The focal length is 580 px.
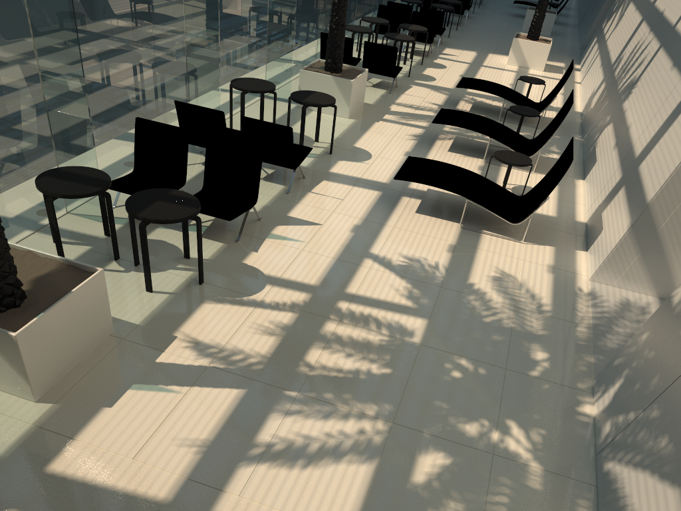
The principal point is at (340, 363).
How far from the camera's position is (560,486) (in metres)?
4.38

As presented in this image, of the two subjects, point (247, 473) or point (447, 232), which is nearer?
point (247, 473)

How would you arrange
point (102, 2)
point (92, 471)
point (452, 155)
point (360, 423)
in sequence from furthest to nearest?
point (452, 155), point (102, 2), point (360, 423), point (92, 471)

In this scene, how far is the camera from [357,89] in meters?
10.5

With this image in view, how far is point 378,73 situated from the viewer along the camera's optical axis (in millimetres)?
12056

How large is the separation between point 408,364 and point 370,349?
380 mm

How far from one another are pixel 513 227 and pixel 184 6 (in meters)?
5.26

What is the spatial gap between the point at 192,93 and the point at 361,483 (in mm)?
6719

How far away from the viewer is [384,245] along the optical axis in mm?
6975

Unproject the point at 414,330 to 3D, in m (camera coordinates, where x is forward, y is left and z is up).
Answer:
(5.71, -0.73, 0.33)

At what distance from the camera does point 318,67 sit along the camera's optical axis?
1063 centimetres

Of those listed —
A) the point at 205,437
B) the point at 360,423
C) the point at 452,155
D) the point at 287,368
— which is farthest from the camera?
the point at 452,155

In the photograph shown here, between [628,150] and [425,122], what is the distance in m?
4.14

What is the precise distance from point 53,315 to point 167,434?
122cm

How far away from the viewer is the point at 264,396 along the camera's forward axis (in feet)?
15.6

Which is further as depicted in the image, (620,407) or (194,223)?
(194,223)

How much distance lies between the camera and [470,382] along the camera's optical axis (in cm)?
519

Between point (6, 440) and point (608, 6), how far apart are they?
2098 centimetres

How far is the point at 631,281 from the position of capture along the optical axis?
22.2 ft

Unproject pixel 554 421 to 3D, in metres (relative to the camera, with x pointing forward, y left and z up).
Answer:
(4.93, -1.82, -0.49)

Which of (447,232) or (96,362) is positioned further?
(447,232)

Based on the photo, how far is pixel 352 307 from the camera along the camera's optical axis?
5.89 meters

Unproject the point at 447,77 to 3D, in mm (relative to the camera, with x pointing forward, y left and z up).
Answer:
(13770, -2551, 6787)
